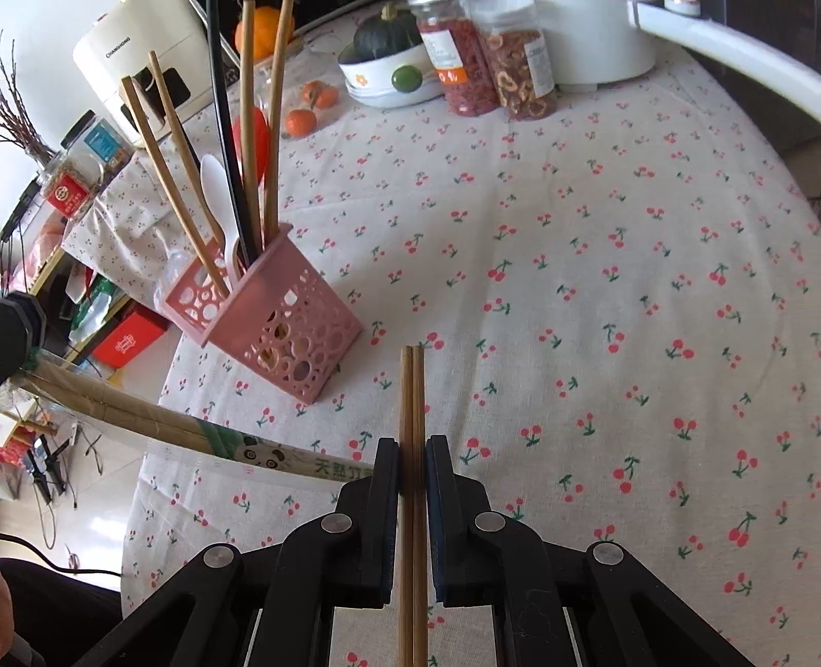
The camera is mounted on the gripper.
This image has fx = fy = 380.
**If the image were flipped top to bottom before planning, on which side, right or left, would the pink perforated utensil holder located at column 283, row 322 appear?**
left

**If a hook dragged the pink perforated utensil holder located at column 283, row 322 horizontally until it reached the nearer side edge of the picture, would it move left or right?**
left

